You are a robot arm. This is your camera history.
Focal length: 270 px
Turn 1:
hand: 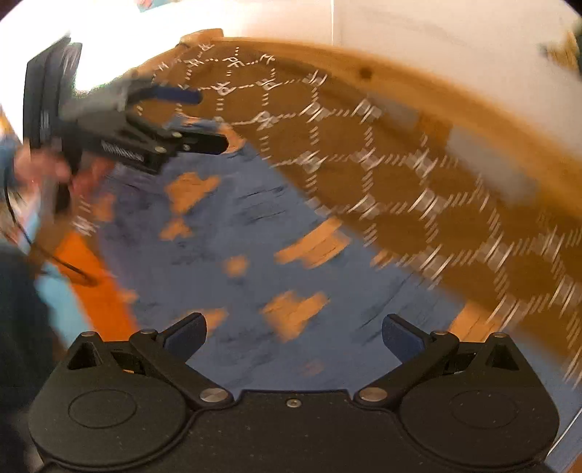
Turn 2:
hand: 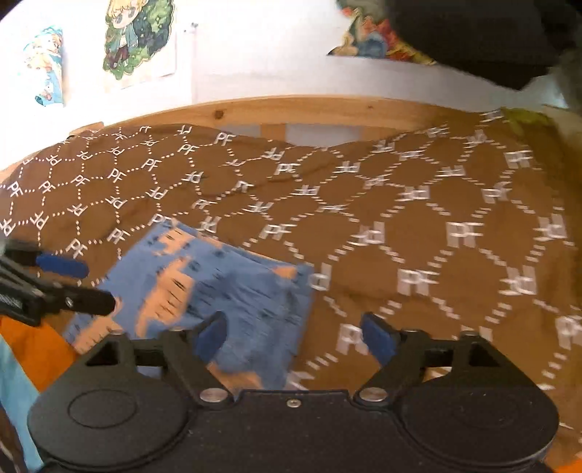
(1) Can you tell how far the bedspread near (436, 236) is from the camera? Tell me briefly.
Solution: Maybe 23.4 centimetres.
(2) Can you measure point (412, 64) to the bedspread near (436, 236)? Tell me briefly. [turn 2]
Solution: They're about 40.0 centimetres apart.
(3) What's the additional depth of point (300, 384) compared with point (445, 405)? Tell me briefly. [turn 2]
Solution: Approximately 14.6 centimetres.
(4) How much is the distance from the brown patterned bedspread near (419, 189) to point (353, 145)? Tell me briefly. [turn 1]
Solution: About 10.2 centimetres apart.
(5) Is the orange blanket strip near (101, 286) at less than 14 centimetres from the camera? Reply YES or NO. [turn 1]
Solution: NO
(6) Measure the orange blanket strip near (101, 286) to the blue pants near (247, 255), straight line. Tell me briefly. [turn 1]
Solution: Somewhere around 23.6 centimetres.
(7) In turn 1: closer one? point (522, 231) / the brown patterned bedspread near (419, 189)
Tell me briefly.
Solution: Point (522, 231) is nearer the lens.
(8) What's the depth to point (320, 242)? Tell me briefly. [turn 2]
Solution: Estimated at 27.8 centimetres.
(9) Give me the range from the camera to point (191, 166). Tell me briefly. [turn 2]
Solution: Depth: 43.4 centimetres.
